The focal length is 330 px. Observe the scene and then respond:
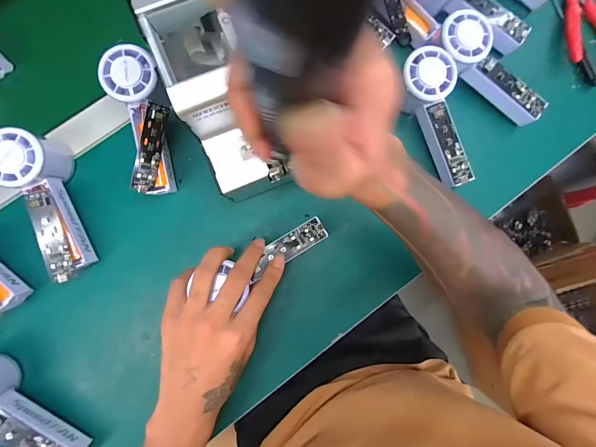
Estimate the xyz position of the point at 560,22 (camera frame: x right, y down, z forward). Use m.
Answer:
(0.338, -0.258, 0.398)

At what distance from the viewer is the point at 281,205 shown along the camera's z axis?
0.381 metres

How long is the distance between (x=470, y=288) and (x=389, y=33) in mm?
291

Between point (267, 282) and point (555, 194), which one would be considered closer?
point (267, 282)

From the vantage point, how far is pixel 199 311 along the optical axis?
11.52 inches

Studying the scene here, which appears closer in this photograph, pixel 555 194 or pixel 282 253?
pixel 282 253

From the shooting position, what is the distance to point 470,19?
0.333 m

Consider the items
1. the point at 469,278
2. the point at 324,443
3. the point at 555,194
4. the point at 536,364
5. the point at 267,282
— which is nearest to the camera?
the point at 536,364

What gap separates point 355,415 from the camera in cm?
38.1

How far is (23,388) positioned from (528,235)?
1.045 meters

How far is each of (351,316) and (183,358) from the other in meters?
0.184

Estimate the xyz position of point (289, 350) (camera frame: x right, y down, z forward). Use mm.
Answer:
(-9, 143, 376)

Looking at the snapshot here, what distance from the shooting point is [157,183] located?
360 millimetres

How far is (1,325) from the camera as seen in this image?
37.8cm

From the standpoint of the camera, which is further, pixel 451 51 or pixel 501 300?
pixel 451 51

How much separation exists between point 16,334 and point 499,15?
0.651 metres

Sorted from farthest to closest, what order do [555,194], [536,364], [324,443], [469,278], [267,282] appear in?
[555,194], [324,443], [267,282], [469,278], [536,364]

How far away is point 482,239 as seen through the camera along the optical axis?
255mm

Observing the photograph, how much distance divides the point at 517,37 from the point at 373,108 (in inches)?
14.46

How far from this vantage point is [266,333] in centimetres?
37.5

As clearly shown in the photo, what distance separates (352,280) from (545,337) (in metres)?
0.190

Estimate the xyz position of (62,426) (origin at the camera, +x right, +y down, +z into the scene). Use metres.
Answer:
(-0.241, 0.208, 0.356)

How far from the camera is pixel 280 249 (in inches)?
13.57
